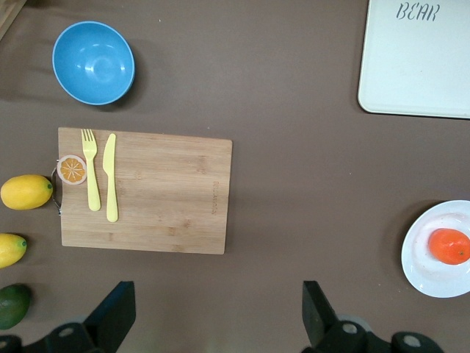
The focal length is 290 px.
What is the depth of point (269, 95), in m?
0.556
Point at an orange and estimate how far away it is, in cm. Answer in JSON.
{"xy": [449, 245], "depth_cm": 58.4}
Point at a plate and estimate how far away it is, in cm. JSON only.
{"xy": [438, 279], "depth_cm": 64.0}
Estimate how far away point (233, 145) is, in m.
0.568
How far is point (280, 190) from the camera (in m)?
0.591
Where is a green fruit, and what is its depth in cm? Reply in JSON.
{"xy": [15, 296], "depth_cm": 55.7}
